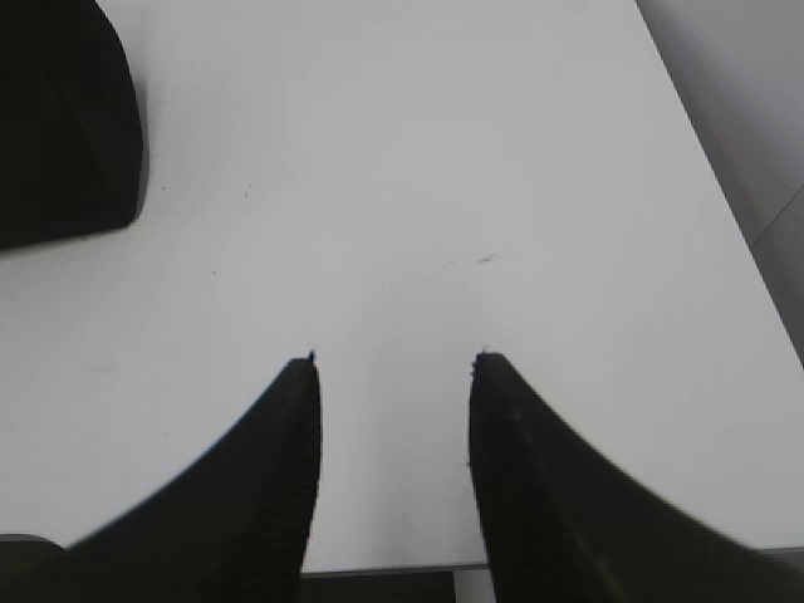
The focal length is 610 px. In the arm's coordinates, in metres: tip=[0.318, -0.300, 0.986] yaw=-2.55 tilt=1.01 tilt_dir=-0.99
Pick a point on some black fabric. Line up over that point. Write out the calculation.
Black fabric: pixel (70, 132)
Spot straight below the gripper: (388, 577)
Gap right in the image ≈ -0.179 m
Gap up in the image ≈ 0.224 m
Image right, in the arm's axes = (cos(yaw), sin(yaw)) = (cos(-2.55), sin(-2.55)) = (-0.830, -0.558)
Image up, in the arm's axes = (-sin(yaw), cos(yaw)) = (0.558, -0.830)
Move = gap right × image right + gap up × image up = -0.179 × (-0.830, -0.558) + 0.224 × (0.558, -0.830) = (0.274, -0.086) m
Goal = tip + move = (0.318, -0.300) + (0.274, -0.086) = (0.592, -0.386) m
Distance to move = √(0.274² + (-0.086)²) = 0.287 m
Lined up before the move (within 0.02 m)? 0.287 ≥ 0.02, so no
